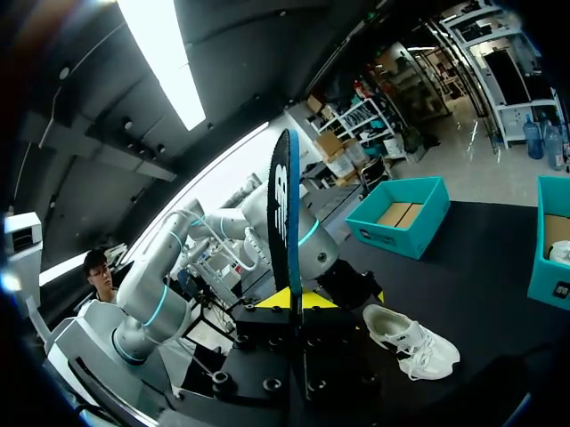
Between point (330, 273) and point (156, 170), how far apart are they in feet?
13.36

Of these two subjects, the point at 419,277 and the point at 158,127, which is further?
the point at 158,127

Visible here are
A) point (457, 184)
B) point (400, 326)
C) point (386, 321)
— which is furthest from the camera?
point (457, 184)

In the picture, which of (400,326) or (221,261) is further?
(221,261)

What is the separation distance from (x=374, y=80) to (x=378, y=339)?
11.290 feet

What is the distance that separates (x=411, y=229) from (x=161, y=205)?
17.539 ft

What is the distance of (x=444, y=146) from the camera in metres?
2.38

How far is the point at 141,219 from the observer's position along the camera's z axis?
3852 millimetres

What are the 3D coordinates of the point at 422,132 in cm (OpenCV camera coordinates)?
(249.6, -172.3, 283.5)

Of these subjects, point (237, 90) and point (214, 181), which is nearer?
point (237, 90)

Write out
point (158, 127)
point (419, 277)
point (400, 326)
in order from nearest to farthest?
point (400, 326) → point (419, 277) → point (158, 127)

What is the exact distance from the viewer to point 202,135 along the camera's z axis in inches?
161.93

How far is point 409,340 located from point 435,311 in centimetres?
13.6

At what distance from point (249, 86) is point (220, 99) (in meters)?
0.82

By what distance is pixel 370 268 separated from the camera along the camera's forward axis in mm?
671

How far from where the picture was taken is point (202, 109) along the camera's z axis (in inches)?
69.76

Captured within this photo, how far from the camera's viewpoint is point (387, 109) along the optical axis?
8.148 ft

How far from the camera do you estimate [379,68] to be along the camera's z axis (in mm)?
2347

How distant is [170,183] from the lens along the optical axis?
4.07 m

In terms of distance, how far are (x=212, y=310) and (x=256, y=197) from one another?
4.08m

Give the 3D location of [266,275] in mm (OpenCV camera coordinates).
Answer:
(-224, 410, 1314)

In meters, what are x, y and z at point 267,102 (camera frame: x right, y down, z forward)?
(-0.843, -3.294, 4.514)

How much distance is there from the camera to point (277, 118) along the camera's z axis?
4713mm
